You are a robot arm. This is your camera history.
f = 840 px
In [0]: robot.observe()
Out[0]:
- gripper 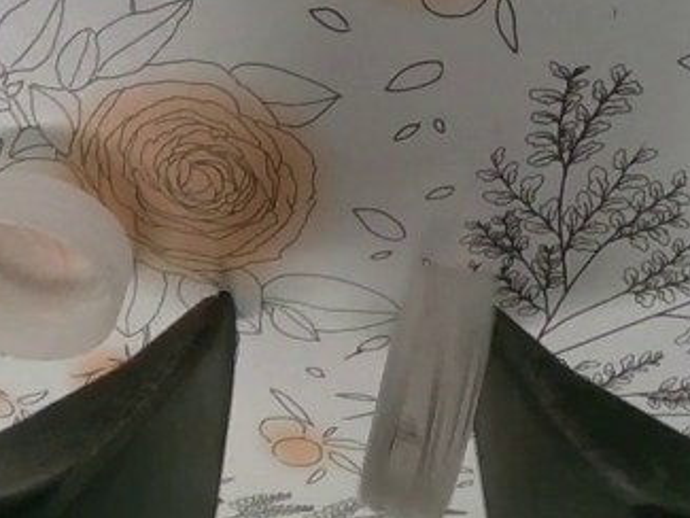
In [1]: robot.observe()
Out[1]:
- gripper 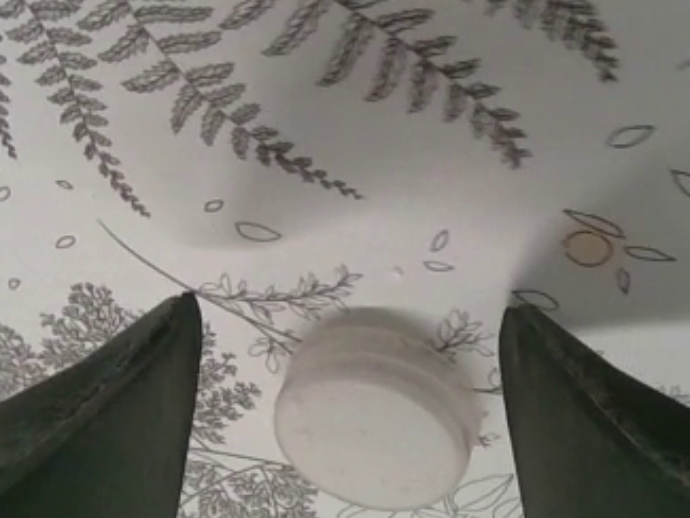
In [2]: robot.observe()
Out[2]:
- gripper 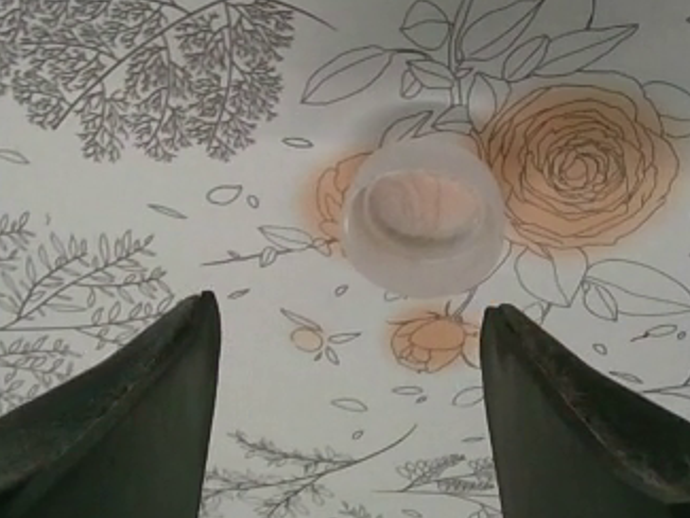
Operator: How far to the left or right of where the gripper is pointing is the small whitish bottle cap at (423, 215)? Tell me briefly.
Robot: 0.015 meters to the right or so.
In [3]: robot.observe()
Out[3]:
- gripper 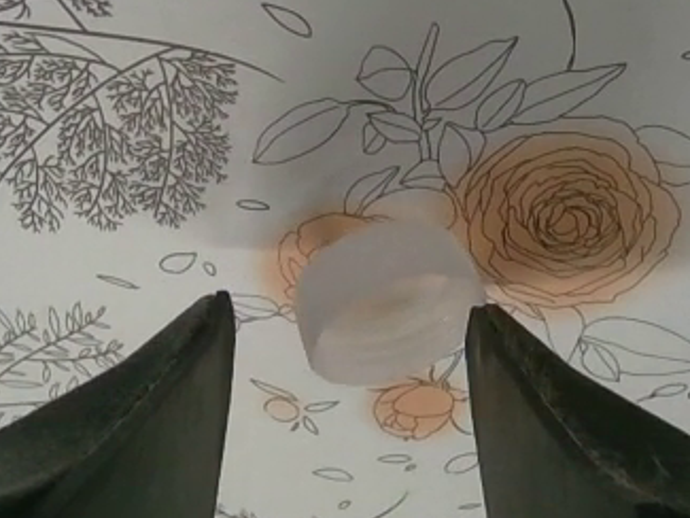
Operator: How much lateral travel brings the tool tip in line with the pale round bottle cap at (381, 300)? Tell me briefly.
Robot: Should be 0.005 meters to the right.
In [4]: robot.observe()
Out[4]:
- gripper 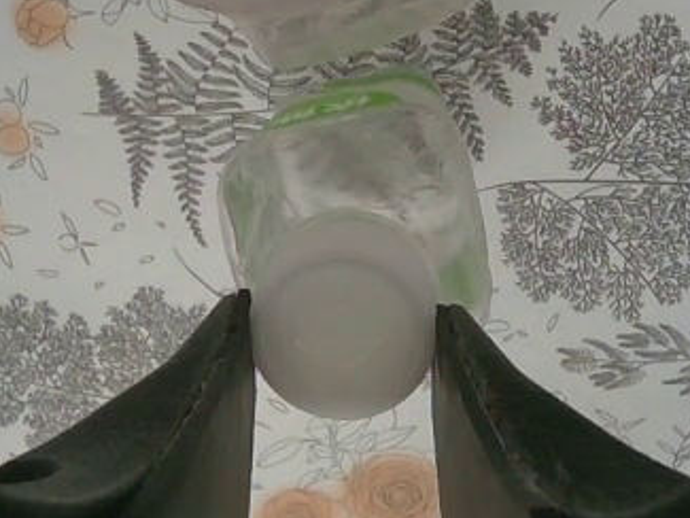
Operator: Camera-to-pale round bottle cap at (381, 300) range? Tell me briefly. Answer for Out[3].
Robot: Depth: 0.139 meters.
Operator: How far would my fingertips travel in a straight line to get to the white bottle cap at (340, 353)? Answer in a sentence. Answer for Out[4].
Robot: It measures 0.008 meters.
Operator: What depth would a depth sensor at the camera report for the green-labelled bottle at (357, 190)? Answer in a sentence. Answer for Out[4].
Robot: That's 0.179 meters.
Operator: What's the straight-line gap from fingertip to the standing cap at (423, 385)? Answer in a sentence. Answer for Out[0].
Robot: The gap is 0.021 meters.
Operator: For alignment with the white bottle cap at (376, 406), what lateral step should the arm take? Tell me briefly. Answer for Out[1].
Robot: Roughly 0.005 meters to the right.
